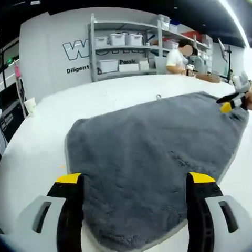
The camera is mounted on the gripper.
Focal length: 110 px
Find the distance between the towel located at (158, 147) and the point at (137, 198). Measure in centimetres. Roughly is fine.

About 11 centimeters apart.

what is distance of the towel located at (158, 147) to the camera
Measure in centimetres. Roughly is fine.

21 centimeters from the camera.

Hey, which is nearer the camera, the point at (137, 198) or the point at (78, 117)?

The point at (137, 198) is the nearer one.

